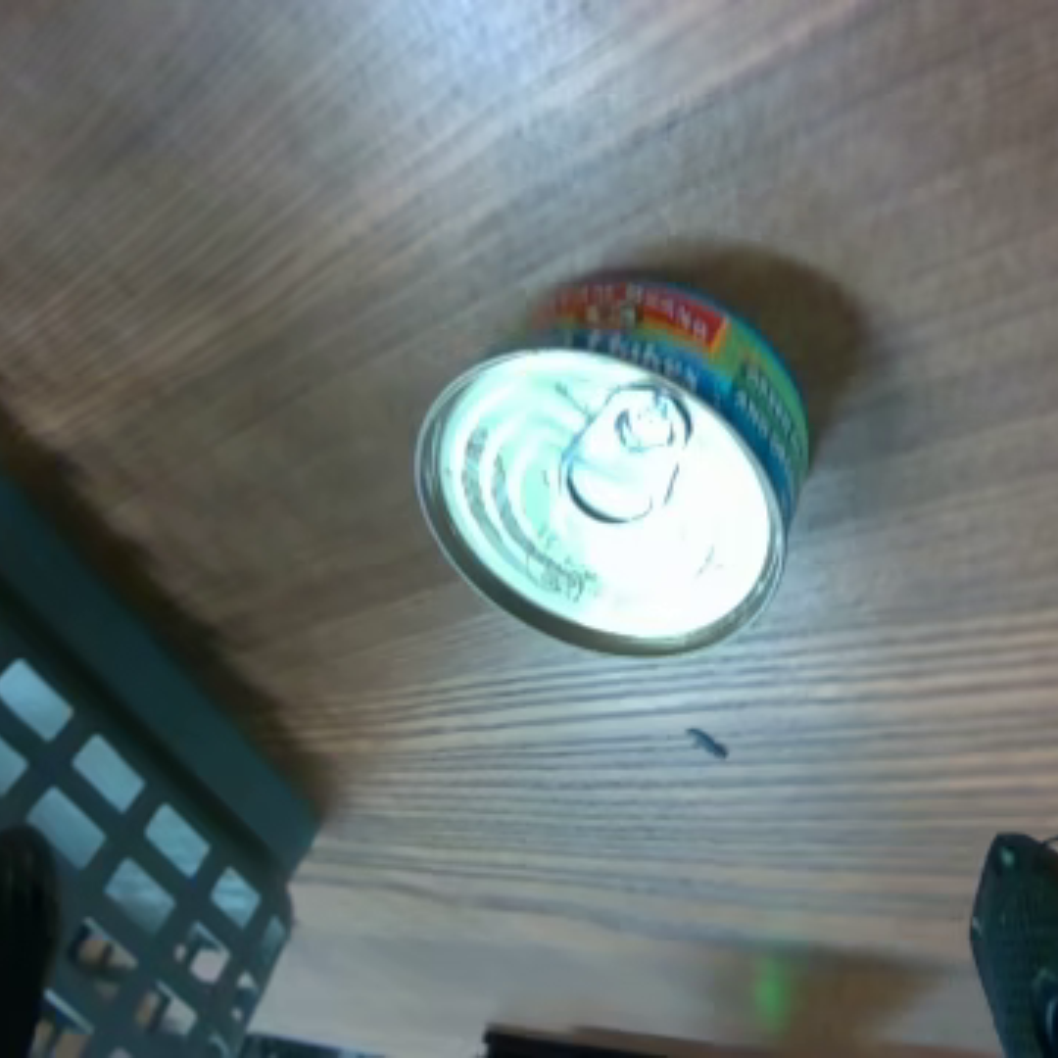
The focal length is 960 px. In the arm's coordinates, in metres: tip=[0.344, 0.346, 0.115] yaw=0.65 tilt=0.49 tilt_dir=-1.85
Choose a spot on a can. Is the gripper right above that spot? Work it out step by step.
Can: pixel (615, 439)
Spot straight below the gripper: (744, 387)
Gap right in the image ≈ -0.020 m
Gap up in the image ≈ -0.011 m
Image right, in the arm's axes = (cos(yaw), sin(yaw)) = (cos(0.65), sin(0.65)) = (0.796, 0.605)
Image up, in the arm's axes = (-sin(yaw), cos(yaw)) = (-0.605, 0.796)
Move = gap right × image right + gap up × image up = -0.020 × (0.796, 0.605) + (-0.011) × (-0.605, 0.796) = (-0.009, -0.021) m
Goal = tip + move = (0.344, 0.346) + (-0.009, -0.021) = (0.335, 0.325) m
Distance to move = √((-0.009)² + (-0.021)²) = 0.023 m
Lined up (within 0.02 m)? 0.023 ≥ 0.02, so no
